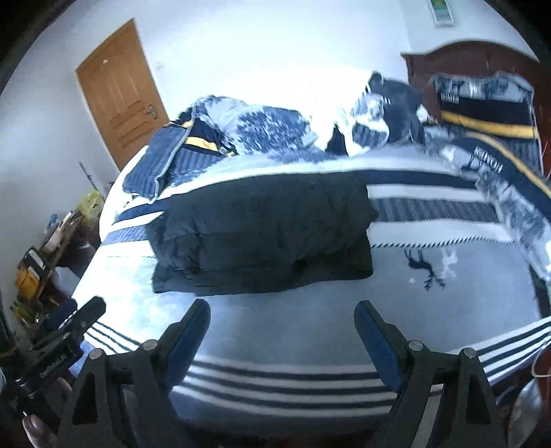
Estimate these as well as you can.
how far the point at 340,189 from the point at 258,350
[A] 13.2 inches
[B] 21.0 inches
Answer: A
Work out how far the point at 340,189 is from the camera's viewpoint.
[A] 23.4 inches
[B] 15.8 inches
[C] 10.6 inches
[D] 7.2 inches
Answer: B
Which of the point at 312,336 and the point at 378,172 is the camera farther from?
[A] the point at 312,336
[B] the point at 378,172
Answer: B
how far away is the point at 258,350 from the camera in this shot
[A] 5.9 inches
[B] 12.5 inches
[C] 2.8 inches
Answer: B
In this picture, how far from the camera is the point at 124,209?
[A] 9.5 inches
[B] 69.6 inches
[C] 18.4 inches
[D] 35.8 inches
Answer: D
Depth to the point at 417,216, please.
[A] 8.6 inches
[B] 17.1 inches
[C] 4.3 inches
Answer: B
